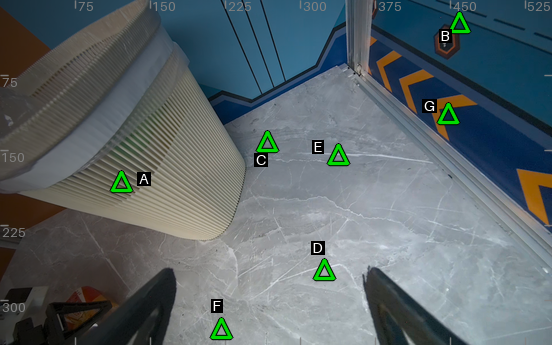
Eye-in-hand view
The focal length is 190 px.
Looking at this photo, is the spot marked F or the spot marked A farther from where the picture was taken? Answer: The spot marked F
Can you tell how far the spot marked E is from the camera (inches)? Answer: About 15.0 inches
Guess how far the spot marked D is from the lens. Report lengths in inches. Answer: About 11.5 inches
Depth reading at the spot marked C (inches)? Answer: About 18.3 inches
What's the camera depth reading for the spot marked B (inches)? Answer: About 10.6 inches
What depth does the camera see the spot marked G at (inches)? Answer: About 13.5 inches
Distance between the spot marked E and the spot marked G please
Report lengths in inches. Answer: About 7.7 inches
